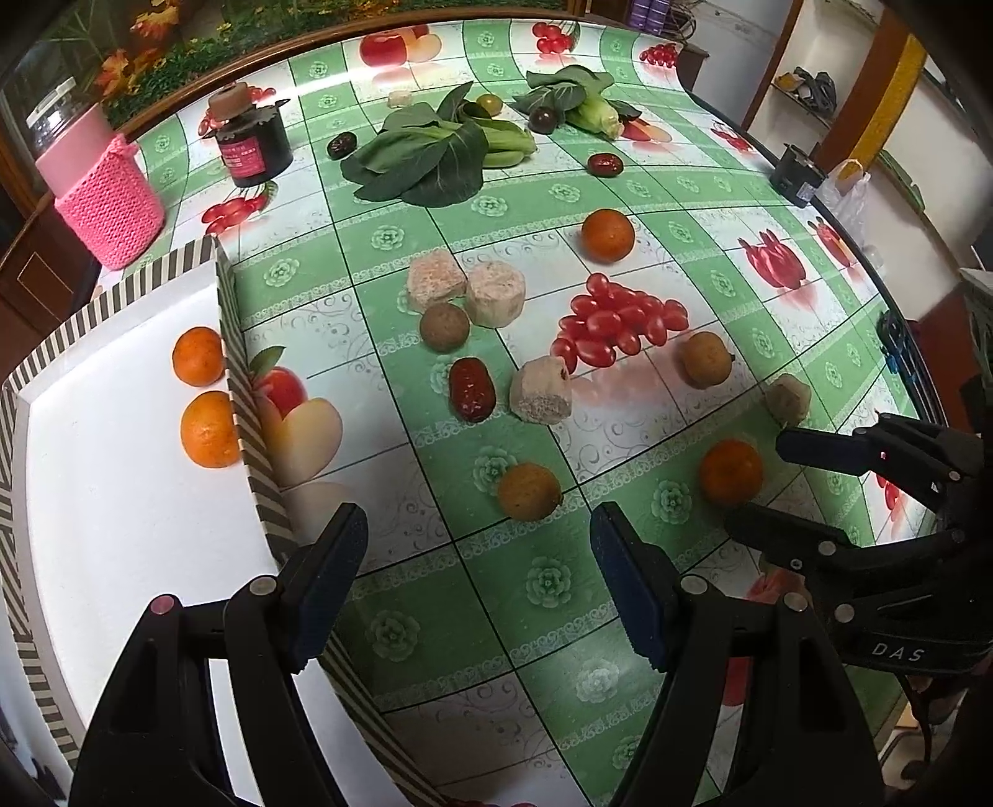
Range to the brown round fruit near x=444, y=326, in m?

Approximately 0.166 m.

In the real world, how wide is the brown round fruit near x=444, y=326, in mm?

23 mm or so.

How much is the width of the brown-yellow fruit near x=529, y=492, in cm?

My estimate is 2.4 cm.

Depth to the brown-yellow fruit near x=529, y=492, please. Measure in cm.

The brown-yellow fruit near x=529, y=492 sits about 14.0 cm away.

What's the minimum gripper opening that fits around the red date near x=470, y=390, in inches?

0.8 in

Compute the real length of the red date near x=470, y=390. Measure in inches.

Maybe 1.1 in.

